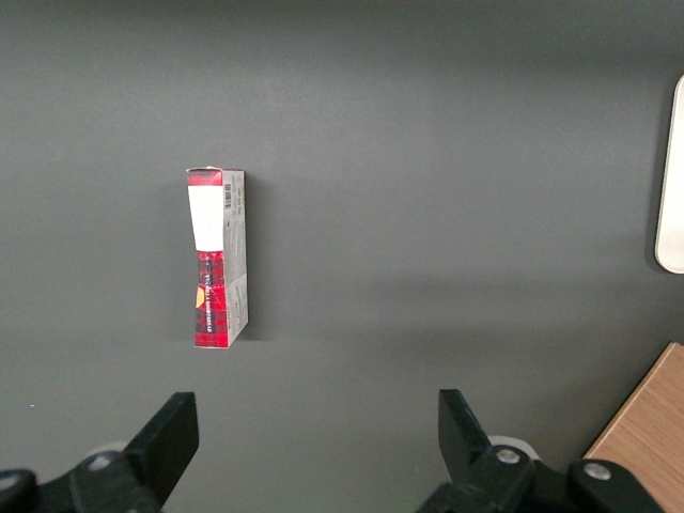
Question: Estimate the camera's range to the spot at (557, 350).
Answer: 57.3 cm

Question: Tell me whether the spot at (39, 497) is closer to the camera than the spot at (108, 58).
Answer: yes

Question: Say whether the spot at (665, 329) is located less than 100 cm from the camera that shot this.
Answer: yes

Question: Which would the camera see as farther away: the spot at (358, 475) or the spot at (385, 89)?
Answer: the spot at (358, 475)

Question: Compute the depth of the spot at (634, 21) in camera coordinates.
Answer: 49.4 cm

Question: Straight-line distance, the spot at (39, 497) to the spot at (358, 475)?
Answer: 59.0 cm

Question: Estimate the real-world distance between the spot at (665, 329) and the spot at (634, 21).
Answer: 39.9 cm

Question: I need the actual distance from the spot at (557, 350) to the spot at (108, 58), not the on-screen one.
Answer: 69.3 cm

